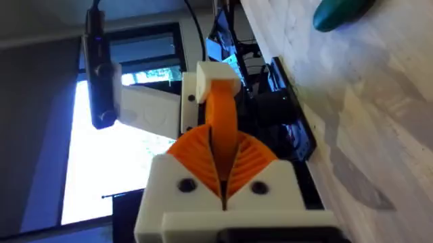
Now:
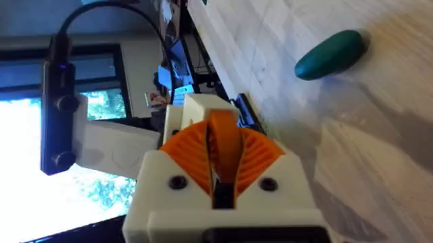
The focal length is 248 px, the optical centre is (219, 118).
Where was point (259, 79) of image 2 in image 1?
[289, 39]
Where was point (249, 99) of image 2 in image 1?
[282, 62]
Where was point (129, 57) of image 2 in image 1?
[187, 34]
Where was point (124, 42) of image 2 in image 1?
[183, 20]
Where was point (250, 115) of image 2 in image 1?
[282, 78]
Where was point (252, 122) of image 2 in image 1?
[284, 85]
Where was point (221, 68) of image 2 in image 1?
[259, 33]
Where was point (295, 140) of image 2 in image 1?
[321, 102]
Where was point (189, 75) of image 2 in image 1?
[233, 45]
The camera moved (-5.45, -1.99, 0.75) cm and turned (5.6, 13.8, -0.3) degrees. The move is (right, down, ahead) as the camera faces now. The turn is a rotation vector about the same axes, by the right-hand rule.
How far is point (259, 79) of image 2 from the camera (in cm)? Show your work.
Match in image 1: (289, 39)
Lens distortion: small
With the camera's turn undone = (289, 39) rotated by (-5.6, -13.8, 0.3) degrees = (227, 68)
Disparity in x = 227 - 259 = -32 px
Pixels from centre = 227 - 219 = 8 px
Depth = (focal length · move right - pixels from centre · move ahead) / disparity = (248 · (-5.45) - 8 · 0.75) / (-32) = (-1351.6 - 6) / (-32) = -1357.6 / (-32) = 42.4 cm
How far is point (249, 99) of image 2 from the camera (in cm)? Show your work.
Match in image 1: (282, 62)
Lens distortion: small
With the camera's turn undone = (282, 62) rotated by (-5.6, -13.8, 0.3) degrees = (221, 89)
Disparity in x = 221 - 249 = -28 px
Pixels from centre = 221 - 219 = 2 px
Depth = (focal length · move right - pixels from centre · move ahead) / disparity = (248 · (-5.45) - 2 · 0.75) / (-28) = (-1351.6 - 1.5) / (-28) = -1353.1 / (-28) = 48.3 cm
